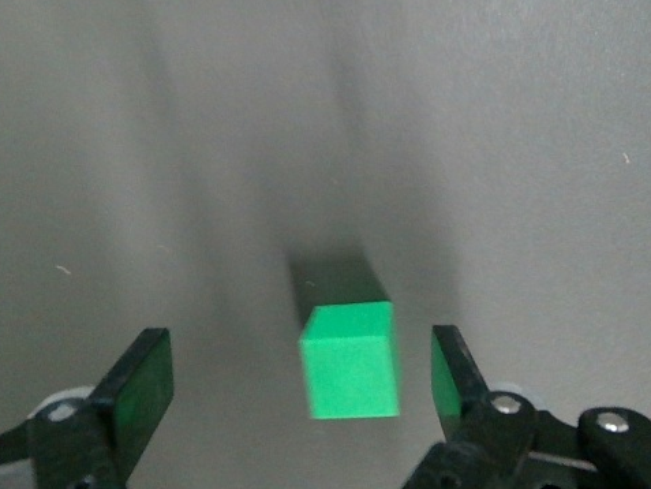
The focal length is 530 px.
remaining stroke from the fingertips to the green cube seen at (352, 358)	4.3 centimetres
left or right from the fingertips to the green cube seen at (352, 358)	right
